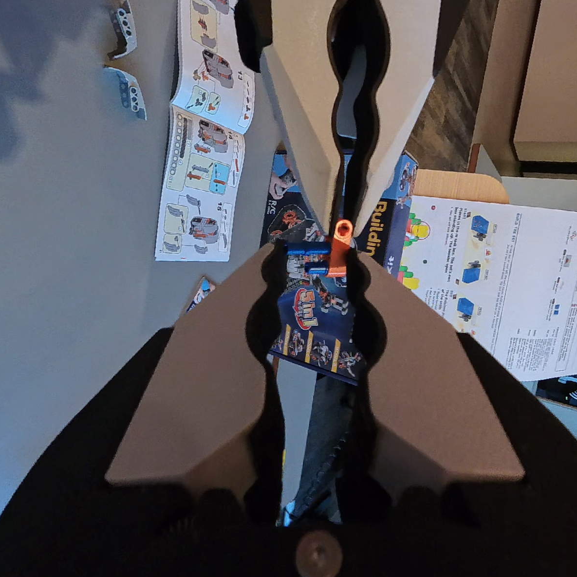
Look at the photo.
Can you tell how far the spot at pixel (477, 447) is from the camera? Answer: Approx. 6.5 centimetres
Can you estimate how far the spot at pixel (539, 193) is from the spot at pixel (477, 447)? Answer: Approx. 491.0 centimetres
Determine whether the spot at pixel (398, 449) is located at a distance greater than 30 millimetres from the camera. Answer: Yes
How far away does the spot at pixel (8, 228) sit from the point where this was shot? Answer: Approx. 37.4 centimetres
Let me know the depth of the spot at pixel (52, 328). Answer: Approx. 42.0 centimetres
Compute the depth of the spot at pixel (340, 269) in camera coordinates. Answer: Approx. 14.7 centimetres
